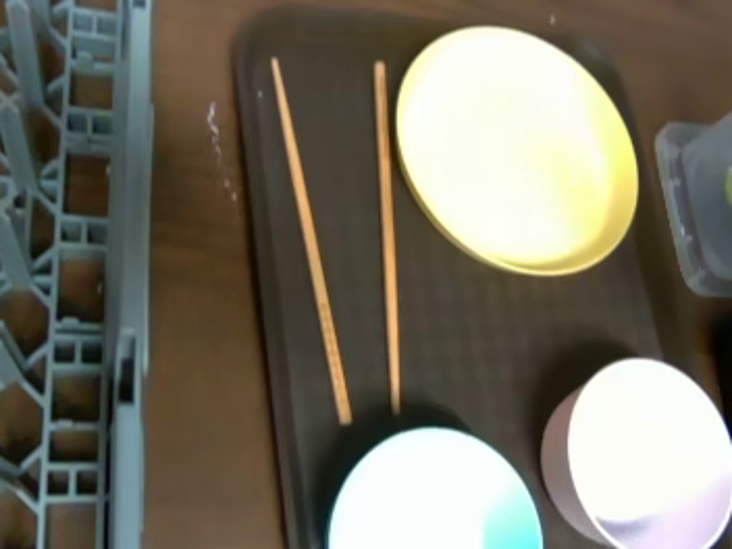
Pushing the yellow plate at column 518, row 157 leftward: does that bring it nearer the image centre?
Answer:
Yes
Which edge of the photo, left or right, is the shallow black tray at column 508, row 337 nearer to?
Answer:
Right
